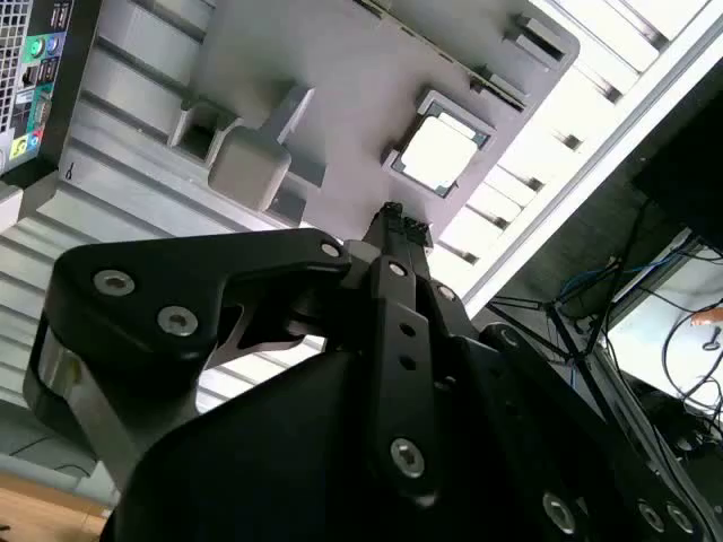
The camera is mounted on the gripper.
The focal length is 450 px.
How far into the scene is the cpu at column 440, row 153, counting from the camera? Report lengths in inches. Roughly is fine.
Roughly 12 in.
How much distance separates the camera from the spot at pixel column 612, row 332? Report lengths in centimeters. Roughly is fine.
Roughly 133 cm.
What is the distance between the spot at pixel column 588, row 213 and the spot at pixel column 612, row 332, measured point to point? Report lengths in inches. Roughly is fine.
Roughly 14 in.
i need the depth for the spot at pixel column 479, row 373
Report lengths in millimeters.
Roughly 91 mm.
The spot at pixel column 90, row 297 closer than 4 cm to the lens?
No.
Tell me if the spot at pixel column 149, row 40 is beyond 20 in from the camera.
No.
